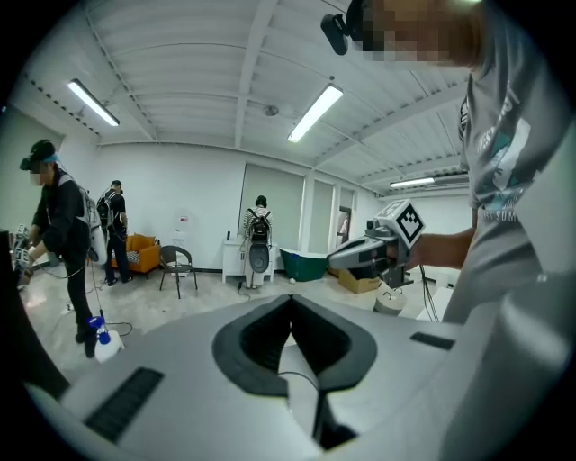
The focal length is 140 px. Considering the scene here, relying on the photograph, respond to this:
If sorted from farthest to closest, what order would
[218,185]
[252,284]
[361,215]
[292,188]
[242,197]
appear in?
[361,215] > [292,188] > [242,197] > [218,185] > [252,284]

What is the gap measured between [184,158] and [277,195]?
7.329 ft

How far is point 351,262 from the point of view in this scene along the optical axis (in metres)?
0.222

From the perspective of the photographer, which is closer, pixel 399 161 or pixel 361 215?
pixel 399 161

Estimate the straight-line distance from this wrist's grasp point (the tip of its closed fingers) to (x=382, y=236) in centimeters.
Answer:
20.5

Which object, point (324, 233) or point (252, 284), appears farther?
point (324, 233)

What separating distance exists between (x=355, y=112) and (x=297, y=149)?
150.5 centimetres

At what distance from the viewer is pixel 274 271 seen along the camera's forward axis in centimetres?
301.5

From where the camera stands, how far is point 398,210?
199 mm

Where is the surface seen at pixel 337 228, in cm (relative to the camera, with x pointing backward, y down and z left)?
(-411.3, -3.1, -156.4)

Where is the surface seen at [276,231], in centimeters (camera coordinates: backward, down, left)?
(-322.8, 6.3, 26.8)

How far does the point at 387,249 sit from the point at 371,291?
2874 millimetres

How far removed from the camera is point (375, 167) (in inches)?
115.43

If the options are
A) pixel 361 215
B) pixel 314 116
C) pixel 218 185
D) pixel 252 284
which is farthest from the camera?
pixel 361 215

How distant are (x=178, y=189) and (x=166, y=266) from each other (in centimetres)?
159.6

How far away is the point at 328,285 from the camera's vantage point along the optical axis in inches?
103.38

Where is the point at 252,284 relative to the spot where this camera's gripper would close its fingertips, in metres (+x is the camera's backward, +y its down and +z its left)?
(-2.055, 0.874, 0.607)

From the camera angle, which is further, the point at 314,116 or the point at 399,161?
the point at 399,161

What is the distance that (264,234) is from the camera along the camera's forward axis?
2019 mm

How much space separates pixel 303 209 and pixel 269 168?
130.3cm

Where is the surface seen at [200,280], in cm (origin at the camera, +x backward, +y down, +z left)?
(-213.0, 92.9, 158.6)

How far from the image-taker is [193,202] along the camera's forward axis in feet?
7.830

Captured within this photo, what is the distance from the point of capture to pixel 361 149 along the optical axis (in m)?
2.294

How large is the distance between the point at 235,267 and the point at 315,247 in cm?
215.4

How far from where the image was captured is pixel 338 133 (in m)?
2.018

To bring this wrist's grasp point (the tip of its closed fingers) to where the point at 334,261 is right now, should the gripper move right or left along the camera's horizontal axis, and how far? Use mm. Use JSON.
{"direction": "right", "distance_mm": 74}

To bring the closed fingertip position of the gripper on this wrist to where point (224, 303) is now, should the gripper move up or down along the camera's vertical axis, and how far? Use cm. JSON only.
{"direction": "down", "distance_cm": 97.8}
